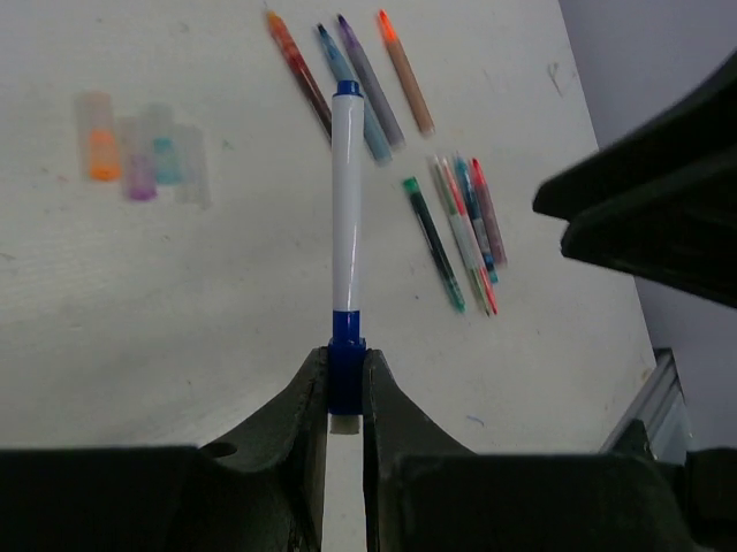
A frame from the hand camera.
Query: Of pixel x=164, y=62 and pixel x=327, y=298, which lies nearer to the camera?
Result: pixel x=164, y=62
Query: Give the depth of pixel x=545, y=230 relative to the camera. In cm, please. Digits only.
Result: 49.5
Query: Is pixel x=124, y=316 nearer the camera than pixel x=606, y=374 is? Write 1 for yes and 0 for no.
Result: 1
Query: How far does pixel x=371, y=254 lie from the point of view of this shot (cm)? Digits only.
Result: 31.5
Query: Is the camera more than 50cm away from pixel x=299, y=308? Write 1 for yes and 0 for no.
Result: 0
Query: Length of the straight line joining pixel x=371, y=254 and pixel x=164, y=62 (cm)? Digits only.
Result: 16.7
